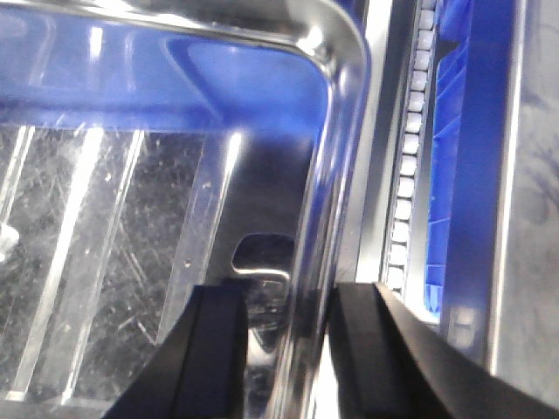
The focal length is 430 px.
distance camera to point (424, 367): 0.077m
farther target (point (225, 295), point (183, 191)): point (183, 191)
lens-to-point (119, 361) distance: 0.201m
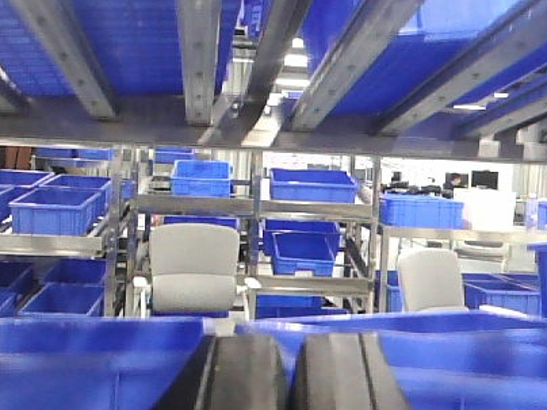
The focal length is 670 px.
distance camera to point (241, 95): 1.022m
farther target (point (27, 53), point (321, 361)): point (27, 53)
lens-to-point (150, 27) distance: 0.740m
